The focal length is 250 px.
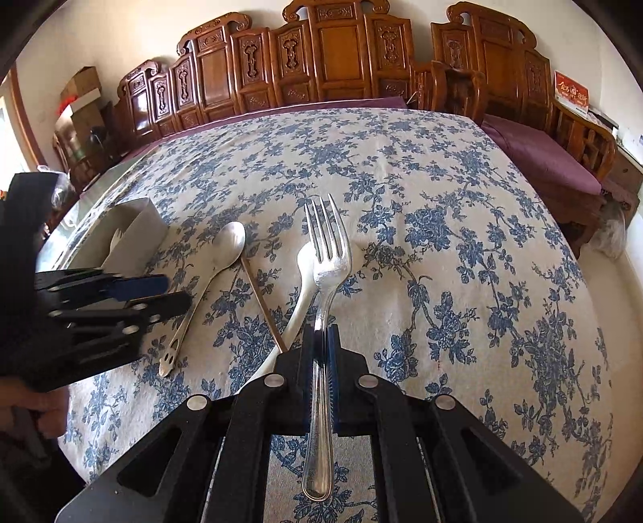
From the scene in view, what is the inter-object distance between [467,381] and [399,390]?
103 millimetres

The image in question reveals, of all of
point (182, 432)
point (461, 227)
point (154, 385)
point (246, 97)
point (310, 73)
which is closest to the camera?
point (182, 432)

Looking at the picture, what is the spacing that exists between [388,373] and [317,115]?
0.57 meters

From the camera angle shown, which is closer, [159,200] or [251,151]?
[159,200]

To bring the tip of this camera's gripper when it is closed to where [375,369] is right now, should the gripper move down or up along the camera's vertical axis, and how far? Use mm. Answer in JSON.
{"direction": "down", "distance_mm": 29}

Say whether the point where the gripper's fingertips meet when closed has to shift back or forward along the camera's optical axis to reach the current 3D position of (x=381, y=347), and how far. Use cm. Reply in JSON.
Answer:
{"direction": "forward", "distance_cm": 3.3}

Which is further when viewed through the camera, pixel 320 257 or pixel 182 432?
pixel 320 257

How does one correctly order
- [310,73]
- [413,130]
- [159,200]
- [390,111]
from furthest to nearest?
[310,73] → [390,111] → [413,130] → [159,200]

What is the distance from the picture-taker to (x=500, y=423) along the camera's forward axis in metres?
0.11

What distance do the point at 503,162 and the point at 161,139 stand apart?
1.80m

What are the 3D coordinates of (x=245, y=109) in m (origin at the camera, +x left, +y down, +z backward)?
(0.412, -0.891, -1.108)

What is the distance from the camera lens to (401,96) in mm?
919

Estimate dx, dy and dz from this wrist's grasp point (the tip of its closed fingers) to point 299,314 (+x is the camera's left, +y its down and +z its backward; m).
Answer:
(0.016, -0.005, -0.052)

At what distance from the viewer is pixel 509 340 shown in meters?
0.14

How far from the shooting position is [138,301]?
0.13 metres

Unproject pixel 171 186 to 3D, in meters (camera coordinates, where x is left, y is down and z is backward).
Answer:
(0.275, -0.158, -0.378)

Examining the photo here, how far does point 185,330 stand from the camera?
0.19m

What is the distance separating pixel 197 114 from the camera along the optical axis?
1.15 m

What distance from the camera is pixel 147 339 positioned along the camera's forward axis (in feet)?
0.62

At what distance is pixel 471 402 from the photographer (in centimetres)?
12.5

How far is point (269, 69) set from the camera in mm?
941

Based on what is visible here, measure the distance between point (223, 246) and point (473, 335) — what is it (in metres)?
0.25

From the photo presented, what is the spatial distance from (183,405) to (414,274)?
0.19 meters

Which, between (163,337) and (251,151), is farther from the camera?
(251,151)

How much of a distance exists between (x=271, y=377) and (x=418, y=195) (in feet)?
0.85

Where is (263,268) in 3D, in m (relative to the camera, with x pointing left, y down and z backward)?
(0.052, -0.002, -0.223)

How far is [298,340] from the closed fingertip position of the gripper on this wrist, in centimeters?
5.1
